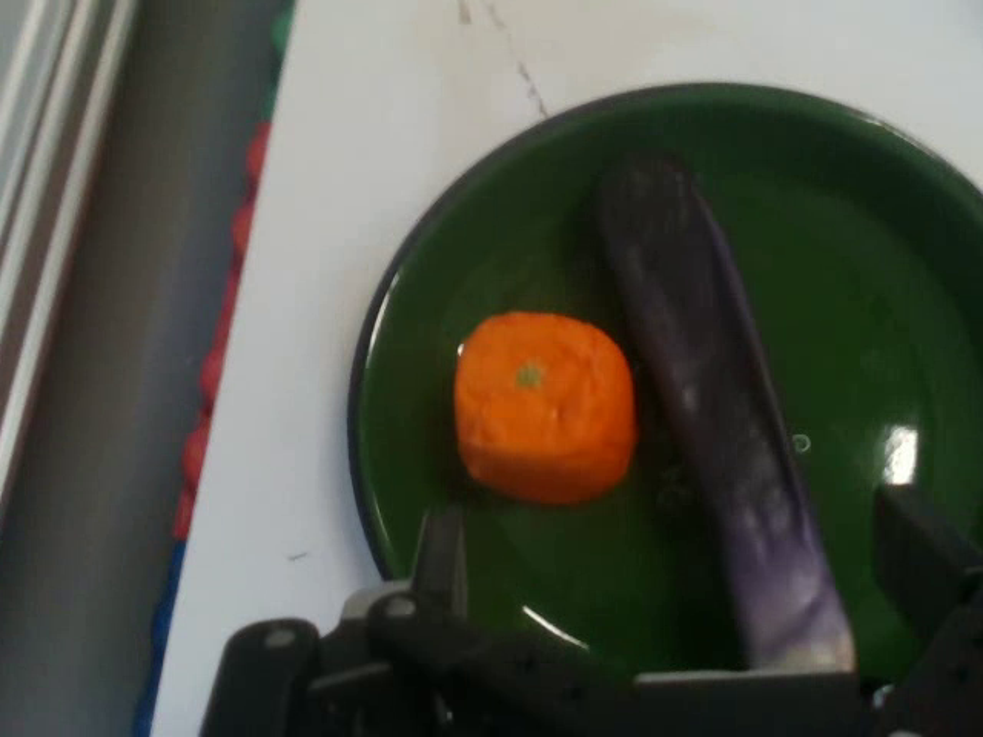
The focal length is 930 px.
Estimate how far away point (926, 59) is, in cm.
34.0
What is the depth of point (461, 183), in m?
0.33
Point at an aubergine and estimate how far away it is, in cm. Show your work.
Location: (670, 260)
Endpoints: (673, 436), (778, 400)
Span in pixels = sqrt((778 - 673)^2 + (436 - 400)^2) = 111 px
Physical span ≈ 3.2 cm
Distance = focal length * physical span / span in pixels = 930 * 3.2 / 111 = 26.8 cm
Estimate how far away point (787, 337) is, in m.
0.32
